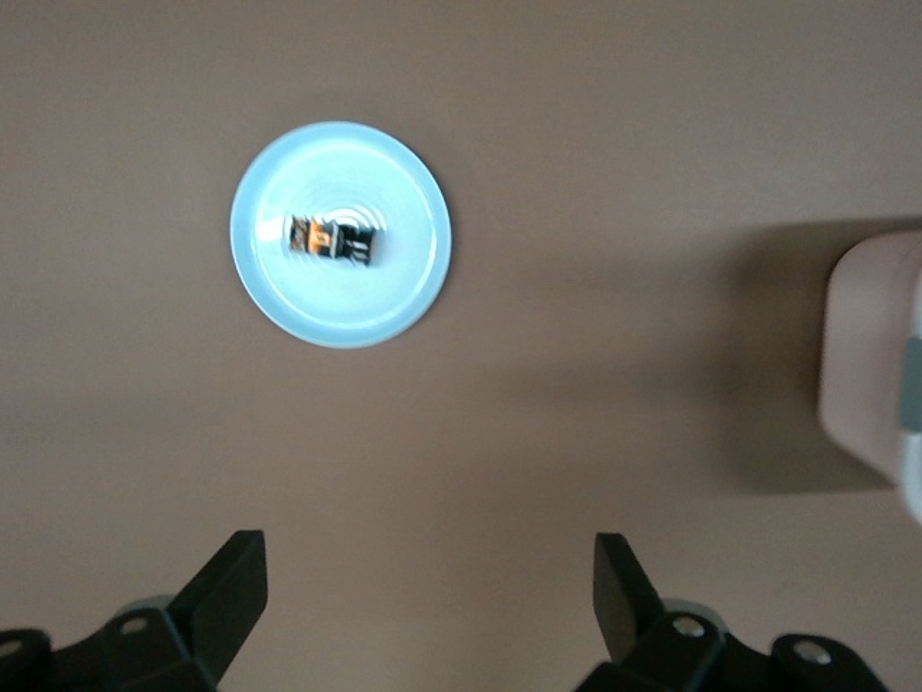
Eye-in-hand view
the light blue plate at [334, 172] lateral side vs the fingertips: Left
the light blue plate distance along gripper axis: 0.323 m
